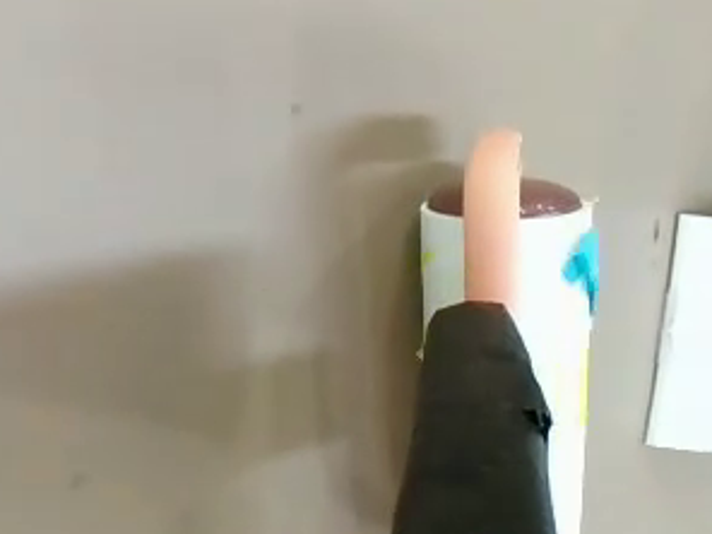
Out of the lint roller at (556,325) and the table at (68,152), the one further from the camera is the lint roller.
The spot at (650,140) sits 326mm from the camera.
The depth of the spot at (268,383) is 213mm.
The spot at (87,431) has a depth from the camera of 179mm.
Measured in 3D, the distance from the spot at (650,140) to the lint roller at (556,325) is 144mm.
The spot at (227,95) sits 193mm from the camera.
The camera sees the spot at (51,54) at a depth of 164mm.
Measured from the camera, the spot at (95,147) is 173mm away.
